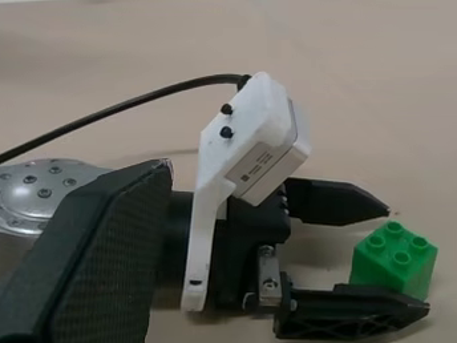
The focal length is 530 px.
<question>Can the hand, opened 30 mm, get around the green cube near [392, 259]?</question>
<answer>no</answer>
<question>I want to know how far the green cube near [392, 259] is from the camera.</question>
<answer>Around 245 mm.</answer>
